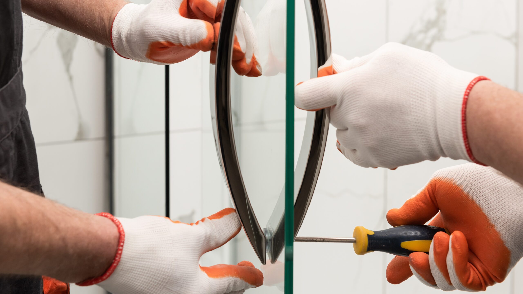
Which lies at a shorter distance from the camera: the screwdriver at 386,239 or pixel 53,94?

The screwdriver at 386,239.

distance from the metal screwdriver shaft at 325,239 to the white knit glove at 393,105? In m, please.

0.16 m.

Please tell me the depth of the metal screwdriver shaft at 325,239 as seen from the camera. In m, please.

0.57 m.

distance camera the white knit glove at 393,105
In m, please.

0.51 m.

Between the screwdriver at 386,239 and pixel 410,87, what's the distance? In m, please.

0.17 m.

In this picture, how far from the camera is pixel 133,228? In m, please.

0.51 m.

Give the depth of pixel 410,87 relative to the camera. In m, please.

0.51 m.

